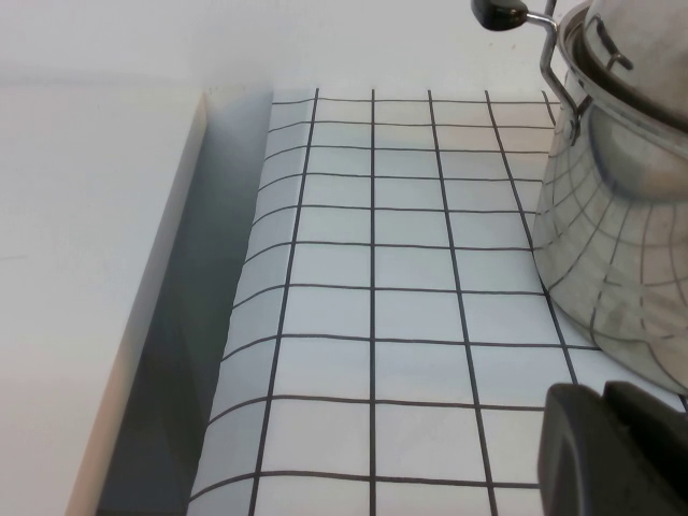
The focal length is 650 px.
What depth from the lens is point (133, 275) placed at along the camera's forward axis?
1.297 feet

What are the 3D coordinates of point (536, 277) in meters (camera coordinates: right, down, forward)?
(0.117, 0.007, 0.389)

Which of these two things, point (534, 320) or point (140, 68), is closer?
point (534, 320)

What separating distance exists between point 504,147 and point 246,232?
0.293 meters

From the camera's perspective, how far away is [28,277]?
0.393 m

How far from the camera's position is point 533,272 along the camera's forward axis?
39.3cm

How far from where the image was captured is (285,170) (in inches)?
19.15

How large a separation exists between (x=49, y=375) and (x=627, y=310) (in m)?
0.296

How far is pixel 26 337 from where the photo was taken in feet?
1.172

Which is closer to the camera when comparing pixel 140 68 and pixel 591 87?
pixel 591 87

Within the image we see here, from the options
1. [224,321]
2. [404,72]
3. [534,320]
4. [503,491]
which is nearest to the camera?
[503,491]

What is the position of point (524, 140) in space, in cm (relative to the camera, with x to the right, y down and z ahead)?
(14.5, -10.0, 51.6)

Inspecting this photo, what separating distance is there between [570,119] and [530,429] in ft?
0.500

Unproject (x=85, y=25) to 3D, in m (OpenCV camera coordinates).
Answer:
(-0.219, -0.208, 0.564)

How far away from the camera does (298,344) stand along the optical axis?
34.7 centimetres

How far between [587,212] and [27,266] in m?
0.325

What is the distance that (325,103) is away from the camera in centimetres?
56.5

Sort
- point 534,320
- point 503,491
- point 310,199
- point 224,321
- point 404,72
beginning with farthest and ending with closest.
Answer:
point 224,321 > point 404,72 > point 310,199 > point 534,320 > point 503,491

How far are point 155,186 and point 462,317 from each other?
0.801ft

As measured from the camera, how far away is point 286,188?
469 mm

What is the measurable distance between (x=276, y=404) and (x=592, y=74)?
214 millimetres

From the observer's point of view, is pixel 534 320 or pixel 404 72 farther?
pixel 404 72

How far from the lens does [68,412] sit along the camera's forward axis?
0.319 m
